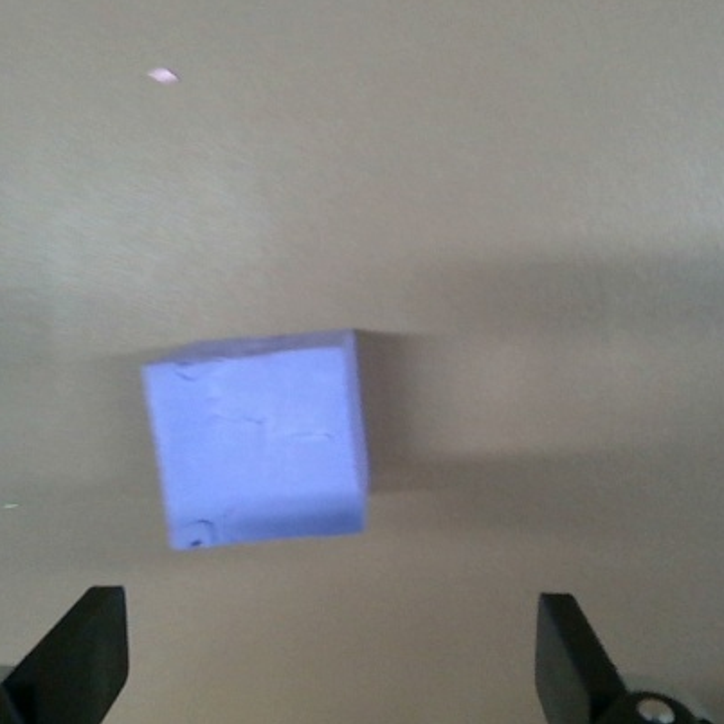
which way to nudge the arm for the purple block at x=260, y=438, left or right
left
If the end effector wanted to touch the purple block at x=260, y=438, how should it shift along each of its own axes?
left by 0.026 m, up by 0.035 m, forward by 0.054 m
